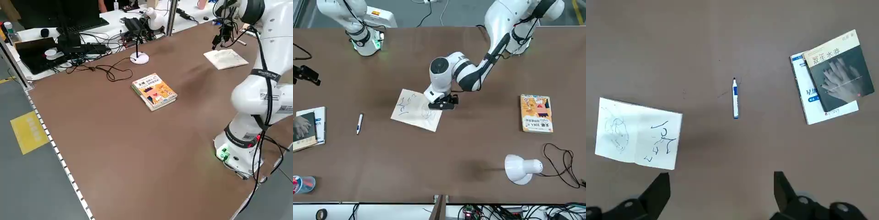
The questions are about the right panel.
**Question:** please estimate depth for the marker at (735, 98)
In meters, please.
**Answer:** About 0.594 m

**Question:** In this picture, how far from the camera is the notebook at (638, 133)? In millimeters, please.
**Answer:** About 619 mm

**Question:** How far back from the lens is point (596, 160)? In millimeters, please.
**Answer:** About 649 mm

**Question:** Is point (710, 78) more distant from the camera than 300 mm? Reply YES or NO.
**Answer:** YES

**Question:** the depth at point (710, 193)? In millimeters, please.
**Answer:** About 661 mm

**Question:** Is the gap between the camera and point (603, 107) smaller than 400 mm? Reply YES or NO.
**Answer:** NO

